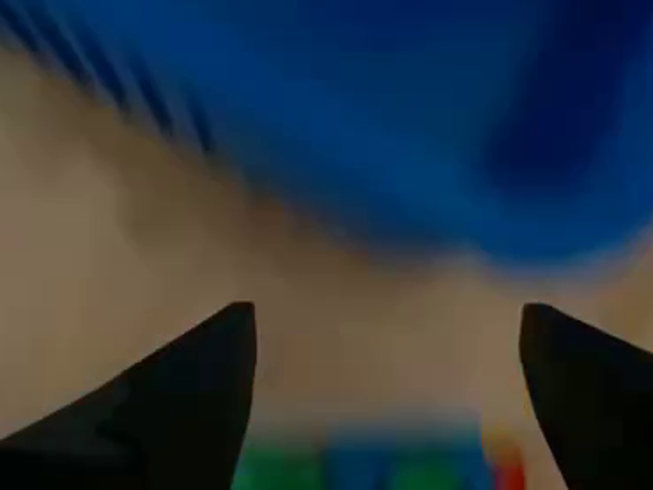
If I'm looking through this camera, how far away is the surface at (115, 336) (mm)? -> 355 mm.
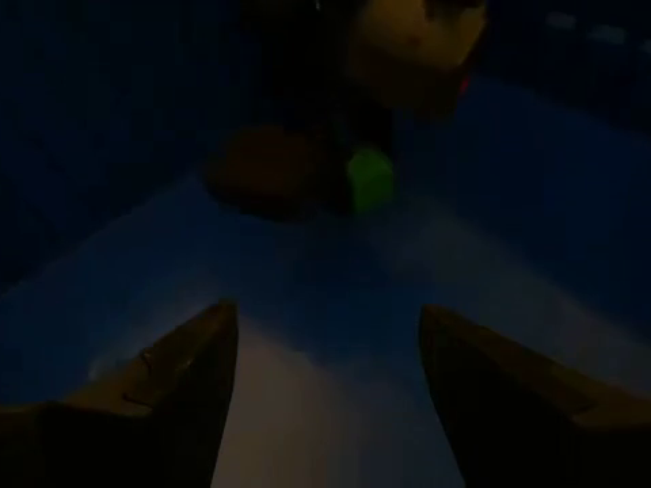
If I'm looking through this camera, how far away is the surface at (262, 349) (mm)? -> 260 mm.
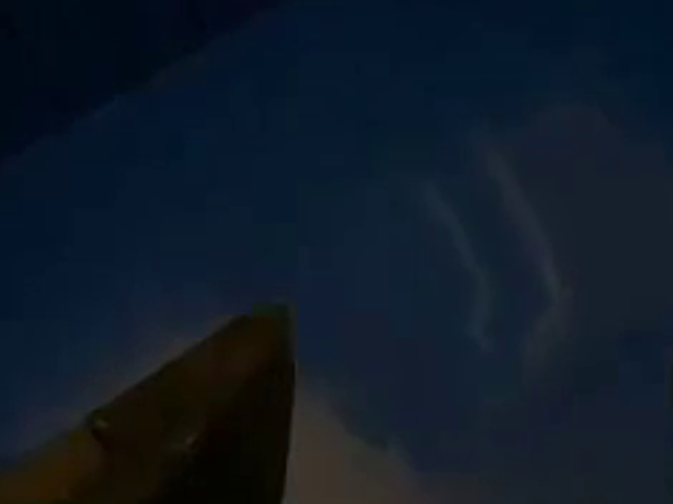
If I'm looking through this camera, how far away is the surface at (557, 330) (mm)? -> 275 mm.
